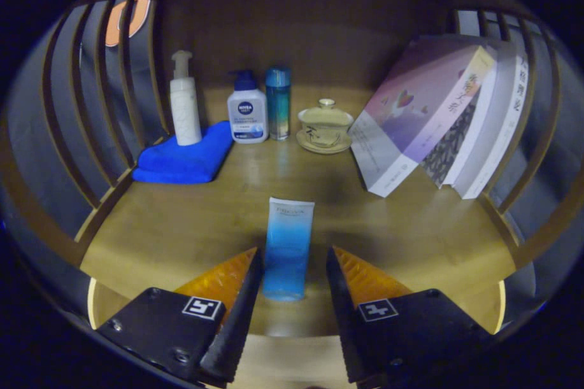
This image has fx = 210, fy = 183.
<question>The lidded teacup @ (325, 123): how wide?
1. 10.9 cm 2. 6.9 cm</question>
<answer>2</answer>
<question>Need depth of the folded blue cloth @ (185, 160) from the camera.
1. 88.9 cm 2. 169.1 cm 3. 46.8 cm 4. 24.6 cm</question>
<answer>4</answer>
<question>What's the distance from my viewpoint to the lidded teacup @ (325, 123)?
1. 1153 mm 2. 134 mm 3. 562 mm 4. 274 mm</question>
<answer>4</answer>
